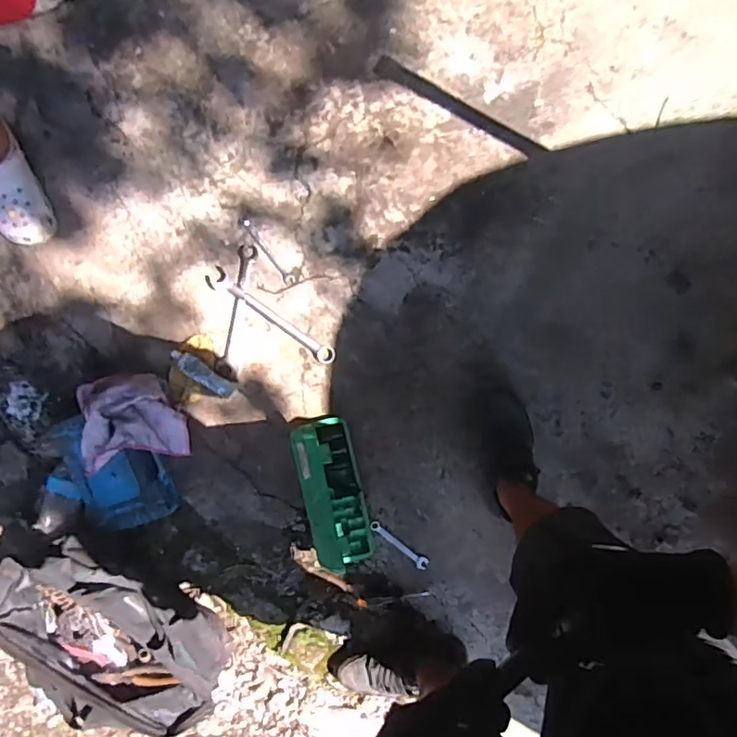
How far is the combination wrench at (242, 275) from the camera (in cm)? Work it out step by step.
Edge pixels: (250, 243), (224, 376)
Actual size across the view ≈ 26.7 cm
Apparent size = √((250 − 224)² + (376 − 243)²) = 136 px
Focal length ≈ 570 px
Depth = focal length × actual size ÷ apparent size = 570 × 26.7 ÷ 136 = 111.9 cm
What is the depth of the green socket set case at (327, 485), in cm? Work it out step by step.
Edge pixels: (313, 419), (349, 571)
Actual size across the view ≈ 30.5 cm
Apparent size = √((349 − 313)² + (571 − 419)²) = 156 px
Depth = focal length × actual size ÷ apparent size = 570 × 30.5 ÷ 156 = 111.4 cm
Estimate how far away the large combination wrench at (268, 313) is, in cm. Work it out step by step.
Edge pixels: (208, 274), (333, 361)
Actual size across the view ≈ 30.4 cm
Apparent size = √((333 − 208)² + (361 − 274)²) = 152 px
Depth = focal length × actual size ÷ apparent size = 570 × 30.4 ÷ 152 = 114.0 cm
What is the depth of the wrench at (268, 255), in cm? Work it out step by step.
Edge pixels: (240, 219), (294, 284)
Actual size across the view ≈ 16.7 cm
Apparent size = √((294 − 240)² + (284 − 219)²) = 85 px
Depth = focal length × actual size ÷ apparent size = 570 × 16.7 ÷ 85 = 112.0 cm
